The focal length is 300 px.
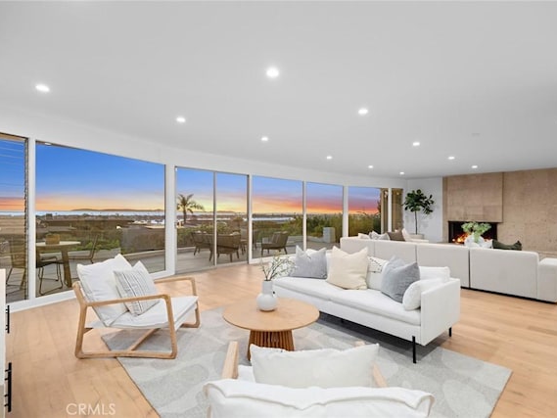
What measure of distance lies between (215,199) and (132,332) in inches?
150

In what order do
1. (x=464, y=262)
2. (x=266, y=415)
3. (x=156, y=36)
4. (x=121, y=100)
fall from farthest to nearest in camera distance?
(x=464, y=262)
(x=121, y=100)
(x=156, y=36)
(x=266, y=415)

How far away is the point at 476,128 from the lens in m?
4.62

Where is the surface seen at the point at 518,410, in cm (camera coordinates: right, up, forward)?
(163, -137, 201)

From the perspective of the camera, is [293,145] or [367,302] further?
[293,145]

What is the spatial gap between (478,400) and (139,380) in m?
2.53

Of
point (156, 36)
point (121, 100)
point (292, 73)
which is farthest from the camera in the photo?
point (121, 100)

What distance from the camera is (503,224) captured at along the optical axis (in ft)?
30.8

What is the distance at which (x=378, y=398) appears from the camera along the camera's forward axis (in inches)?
32.5

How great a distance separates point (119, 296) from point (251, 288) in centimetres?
249

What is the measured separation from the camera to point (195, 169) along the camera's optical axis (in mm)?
6451

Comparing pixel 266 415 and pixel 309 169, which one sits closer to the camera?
pixel 266 415

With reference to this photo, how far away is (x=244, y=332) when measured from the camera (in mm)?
3258

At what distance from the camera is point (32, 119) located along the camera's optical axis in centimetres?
406

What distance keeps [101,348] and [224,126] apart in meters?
3.20

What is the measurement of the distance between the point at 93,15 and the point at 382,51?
2123mm

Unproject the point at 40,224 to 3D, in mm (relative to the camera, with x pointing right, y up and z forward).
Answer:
(-3396, -224, 4260)

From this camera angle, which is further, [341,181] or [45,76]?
[341,181]

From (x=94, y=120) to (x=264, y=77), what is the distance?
2.86 m

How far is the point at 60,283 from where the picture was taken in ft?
15.0

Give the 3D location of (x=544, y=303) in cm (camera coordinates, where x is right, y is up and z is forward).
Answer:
(379, -135, 421)

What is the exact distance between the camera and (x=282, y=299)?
3.17 m

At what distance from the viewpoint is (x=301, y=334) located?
126 inches
